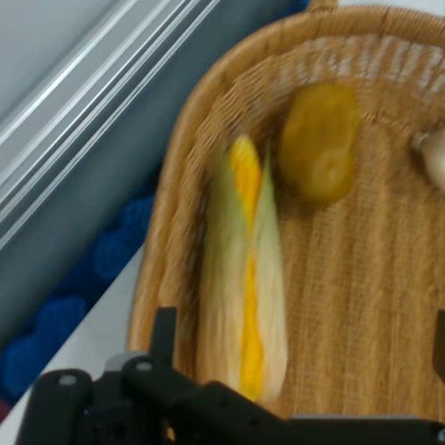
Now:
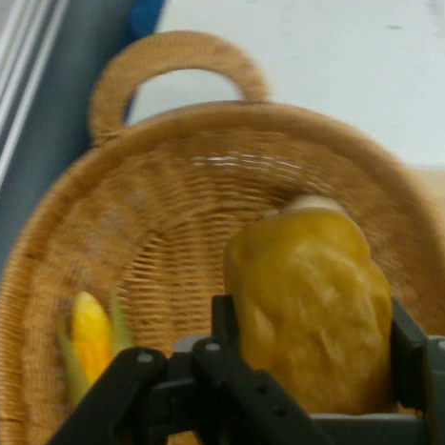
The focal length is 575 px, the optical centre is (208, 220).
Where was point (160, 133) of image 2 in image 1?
[358, 15]
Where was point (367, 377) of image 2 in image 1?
out of view
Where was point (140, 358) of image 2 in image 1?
on the gripper
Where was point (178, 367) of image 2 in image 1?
on the gripper
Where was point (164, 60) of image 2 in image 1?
out of view
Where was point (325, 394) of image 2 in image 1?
out of view
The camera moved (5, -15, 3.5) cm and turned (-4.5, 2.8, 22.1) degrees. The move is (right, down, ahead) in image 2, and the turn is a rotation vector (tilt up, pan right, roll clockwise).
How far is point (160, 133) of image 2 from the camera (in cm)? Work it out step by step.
Same point in image 1: (358, 15)
Lens distortion: small
Without the rotation = (358, 15) rotated by (4.5, -2.8, -22.1) degrees = (235, -72)
Disparity in y = -72 − 133 = -205 px
Pixels from centre = -72 − 220 = -292 px
Depth = (focal length × move down − pixels from centre × move ahead) ÷ disparity = (575 × (-15) − (-292) × 3.5) ÷ (-205) = (-8625 − (-1022)) ÷ (-205) = -7603 ÷ (-205) = 37.1 cm
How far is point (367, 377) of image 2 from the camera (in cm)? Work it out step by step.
Same point in image 1: out of view, so can't triangulate
Depth by eye ≈ 14.7 cm
